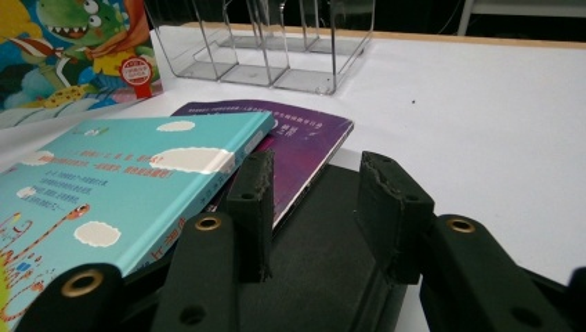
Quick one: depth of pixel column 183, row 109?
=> Approximately 29.8 cm
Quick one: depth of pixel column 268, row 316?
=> Approximately 12.7 cm
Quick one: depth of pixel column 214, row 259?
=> Approximately 5.9 cm
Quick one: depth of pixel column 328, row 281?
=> Approximately 13.5 cm
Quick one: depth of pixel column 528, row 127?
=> Approximately 24.7 cm
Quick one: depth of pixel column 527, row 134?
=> Approximately 24.1 cm
